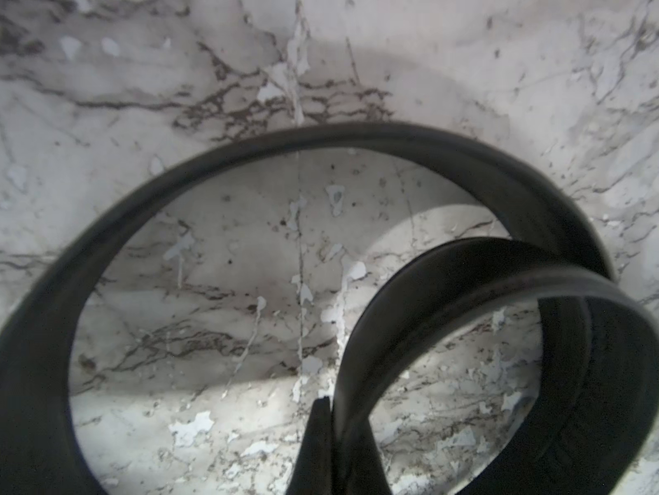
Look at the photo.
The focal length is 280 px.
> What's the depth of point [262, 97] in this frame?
~84 mm
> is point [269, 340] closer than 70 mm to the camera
no
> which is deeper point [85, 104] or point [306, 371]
point [306, 371]
